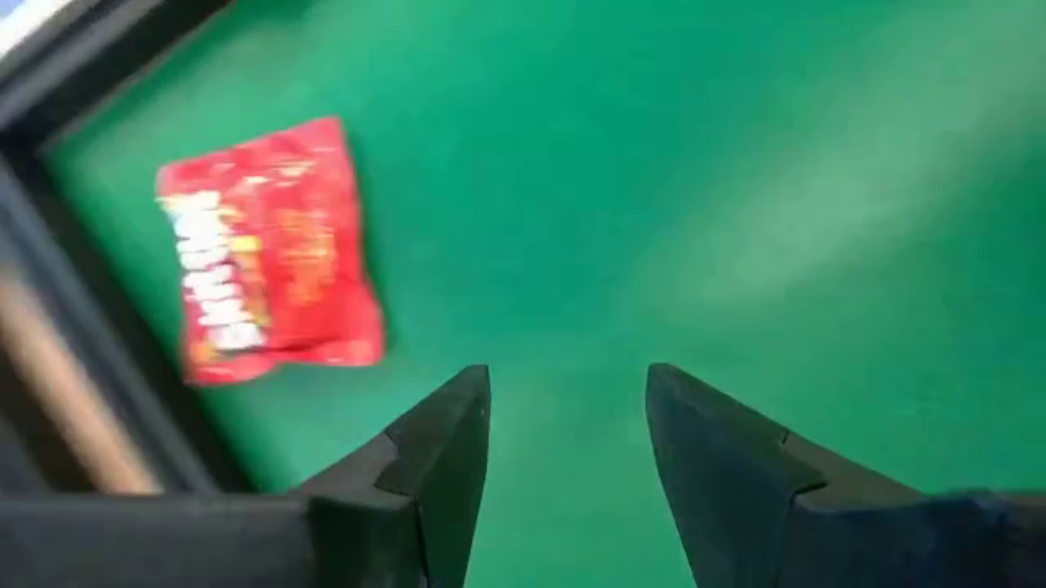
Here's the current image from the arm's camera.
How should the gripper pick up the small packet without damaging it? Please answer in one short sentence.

Grasp the packet gently by its opposite edges, using light force so that the wrapper does not tear and its contents are not crushed.

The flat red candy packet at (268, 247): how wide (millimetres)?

58 mm.

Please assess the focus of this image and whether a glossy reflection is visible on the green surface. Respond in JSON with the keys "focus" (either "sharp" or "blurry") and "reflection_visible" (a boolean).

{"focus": "blurry", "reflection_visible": true}

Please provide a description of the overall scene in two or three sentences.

The photograph looks onto a smooth green surface with a dark raised border along its left side and upper left corner. A red packet with white lettering lies on the surface near that corner. Two dark gripper fingers extend into view from the bottom of the image, with an open gap between them.

